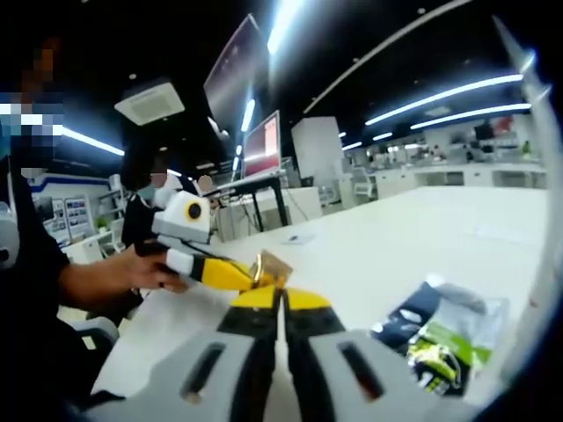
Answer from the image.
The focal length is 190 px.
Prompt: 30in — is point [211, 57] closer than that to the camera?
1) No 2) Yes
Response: 1

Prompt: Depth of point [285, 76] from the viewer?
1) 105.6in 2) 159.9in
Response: 1

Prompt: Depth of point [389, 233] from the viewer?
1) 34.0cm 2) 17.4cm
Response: 1

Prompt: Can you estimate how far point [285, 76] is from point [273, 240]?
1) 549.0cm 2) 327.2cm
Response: 2

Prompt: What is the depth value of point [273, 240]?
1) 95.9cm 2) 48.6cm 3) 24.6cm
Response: 2

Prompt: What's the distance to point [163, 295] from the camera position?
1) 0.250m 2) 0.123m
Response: 1

